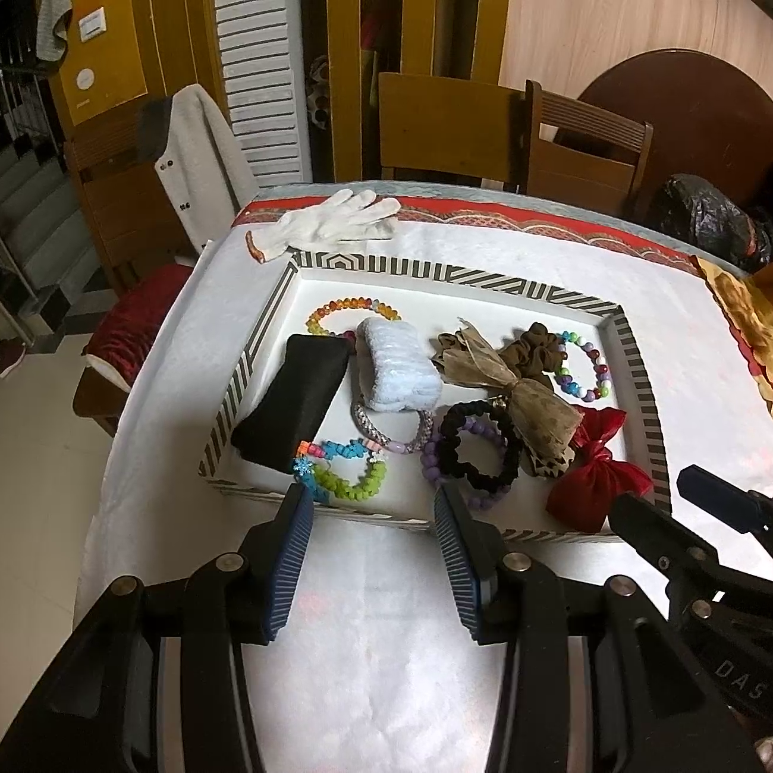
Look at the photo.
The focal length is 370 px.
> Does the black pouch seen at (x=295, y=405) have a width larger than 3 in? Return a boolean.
False
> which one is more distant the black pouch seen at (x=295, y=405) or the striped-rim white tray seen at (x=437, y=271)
It's the striped-rim white tray.
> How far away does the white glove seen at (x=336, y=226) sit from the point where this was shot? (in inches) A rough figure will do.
The depth is 16 in.
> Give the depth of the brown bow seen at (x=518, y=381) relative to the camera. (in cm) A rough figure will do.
It's 26 cm away.
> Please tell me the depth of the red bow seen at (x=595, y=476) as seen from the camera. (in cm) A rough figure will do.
Estimated at 23 cm.
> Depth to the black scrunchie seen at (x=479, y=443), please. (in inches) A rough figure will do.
Roughly 10 in from the viewpoint.
